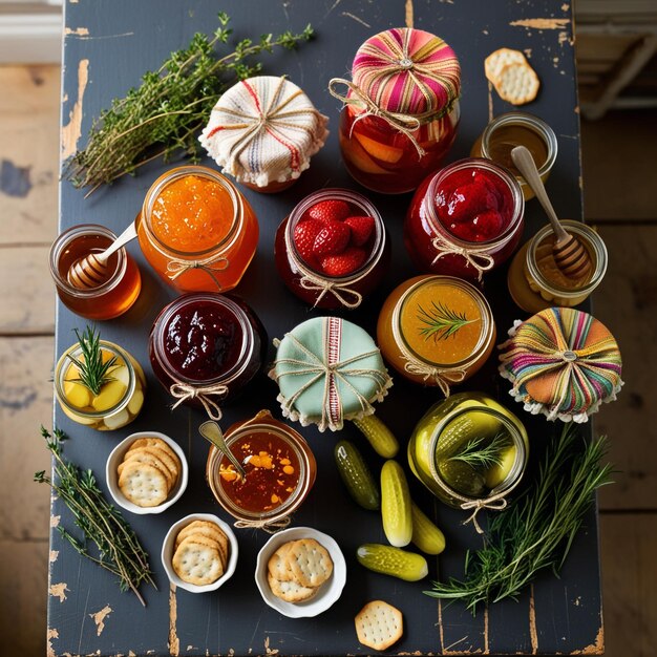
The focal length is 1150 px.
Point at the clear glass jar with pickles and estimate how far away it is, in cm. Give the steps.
Location: (469, 451)
Endpoints: (425, 414), (512, 489)
Size in pixels = √((512 - 425)² + (489 - 414)²) = 115 px
Physical size ≈ 8.3 cm
Depth = focal length × physical size / size in pixels = 1150 × 8.3 / 115 = 83.0 cm
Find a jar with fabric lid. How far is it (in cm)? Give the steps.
Location: (398, 109)
Endpoints: (381, 191), (417, 29)
Size in pixels = √((417 - 381)² + (191 - 29)²) = 166 px
Physical size ≈ 11.8 cm
Depth = focal length × physical size / size in pixels = 1150 × 11.8 / 166 = 81.7 cm
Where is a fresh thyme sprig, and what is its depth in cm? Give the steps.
Location: (169, 106)
Endpoints: (70, 179), (310, 26)
Size in pixels = √((310 - 70)² + (179 - 26)²) = 285 px
Physical size ≈ 22.7 cm
Depth = focal length × physical size / size in pixels = 1150 × 22.7 / 285 = 91.6 cm
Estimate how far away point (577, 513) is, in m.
0.886
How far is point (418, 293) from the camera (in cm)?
82.8
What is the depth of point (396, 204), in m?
0.920
